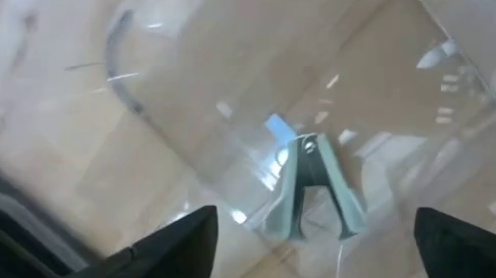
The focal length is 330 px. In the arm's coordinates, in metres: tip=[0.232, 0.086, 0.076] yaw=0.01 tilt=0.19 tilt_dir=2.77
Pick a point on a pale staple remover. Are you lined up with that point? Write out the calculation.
Pale staple remover: at (310, 170)
Going straight down, the gripper lands at: (330, 170)
Offset right in the picture ≈ -0.011 m
Offset up in the picture ≈ -0.002 m
Picture right, in the arm's axes = (cos(yaw), sin(yaw)) = (cos(0.01), sin(0.01)) = (1.000, 0.010)
Picture up, in the arm's axes = (-sin(yaw), cos(yaw)) = (-0.010, 1.000)
Move = offset right * picture right + offset up * picture up = -0.011 * (1.000, 0.010) + (-0.002) * (-0.010, 1.000) = (-0.011, -0.002) m
New position = tip + move = (0.232, 0.086) + (-0.011, -0.002) = (0.221, 0.084) m
Distance to move = sqrt((-0.011)^2 + (-0.002)^2) = 0.011 m
Lined up (within 0.02 m)? 0.011 < 0.02, so yes
